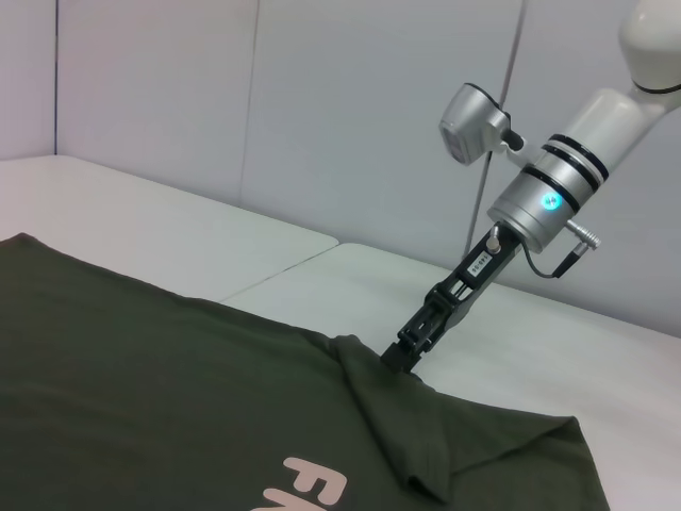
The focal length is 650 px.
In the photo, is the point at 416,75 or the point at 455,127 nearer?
the point at 455,127

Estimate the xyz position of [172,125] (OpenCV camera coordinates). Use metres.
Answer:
(-0.262, -0.221, 1.066)

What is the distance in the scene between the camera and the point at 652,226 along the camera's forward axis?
80.4 centimetres

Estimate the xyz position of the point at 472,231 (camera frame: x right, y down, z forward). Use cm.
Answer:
(19.4, -4.0, 89.9)

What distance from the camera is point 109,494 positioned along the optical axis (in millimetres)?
403

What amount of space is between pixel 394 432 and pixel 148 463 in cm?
18.6

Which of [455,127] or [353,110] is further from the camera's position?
[353,110]

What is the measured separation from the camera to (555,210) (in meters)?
0.52

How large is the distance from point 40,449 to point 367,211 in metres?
0.61

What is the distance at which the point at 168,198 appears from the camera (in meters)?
1.03

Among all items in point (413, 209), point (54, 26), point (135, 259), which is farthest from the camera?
point (54, 26)

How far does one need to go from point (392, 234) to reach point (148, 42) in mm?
501

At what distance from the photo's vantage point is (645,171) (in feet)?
2.60

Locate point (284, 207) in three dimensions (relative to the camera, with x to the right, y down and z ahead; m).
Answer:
(-0.076, -0.084, 1.020)

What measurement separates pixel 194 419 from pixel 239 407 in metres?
0.04

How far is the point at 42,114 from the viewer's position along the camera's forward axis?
44.14 inches

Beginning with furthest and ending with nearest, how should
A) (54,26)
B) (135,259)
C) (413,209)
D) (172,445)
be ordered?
1. (54,26)
2. (413,209)
3. (135,259)
4. (172,445)

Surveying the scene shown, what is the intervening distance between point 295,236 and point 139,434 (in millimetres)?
523

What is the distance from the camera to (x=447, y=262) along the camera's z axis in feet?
3.04

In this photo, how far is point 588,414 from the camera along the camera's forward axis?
59.4 cm

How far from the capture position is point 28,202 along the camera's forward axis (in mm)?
902

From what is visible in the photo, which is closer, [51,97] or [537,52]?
[537,52]

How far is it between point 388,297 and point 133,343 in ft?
1.06
